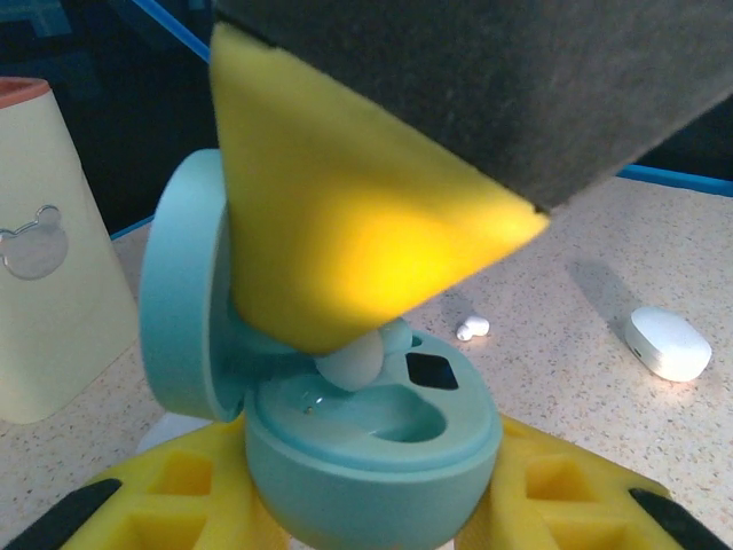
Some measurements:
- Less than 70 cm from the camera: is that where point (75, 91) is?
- yes
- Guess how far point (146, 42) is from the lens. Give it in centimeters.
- approximately 52.1 cm
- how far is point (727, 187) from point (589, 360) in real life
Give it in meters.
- approximately 0.428 m
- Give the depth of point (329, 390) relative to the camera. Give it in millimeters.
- approximately 69 mm
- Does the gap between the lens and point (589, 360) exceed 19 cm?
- yes
